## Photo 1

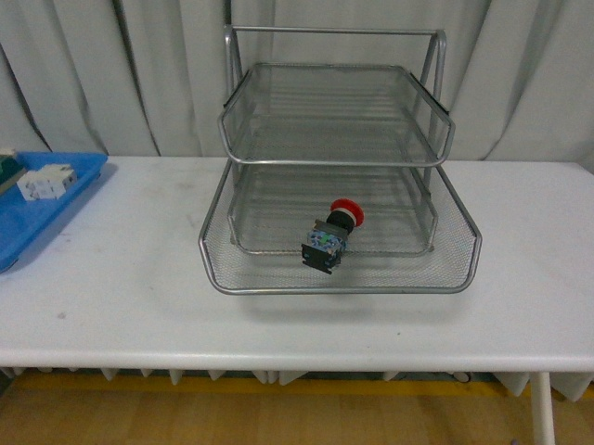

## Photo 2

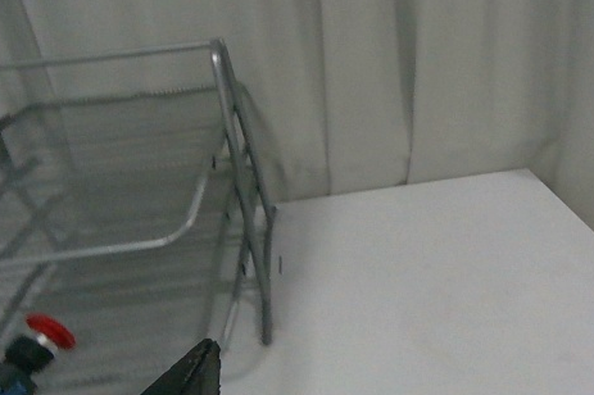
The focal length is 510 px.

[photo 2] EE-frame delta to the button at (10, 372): 25 cm to the left / 19 cm down / 17 cm forward.
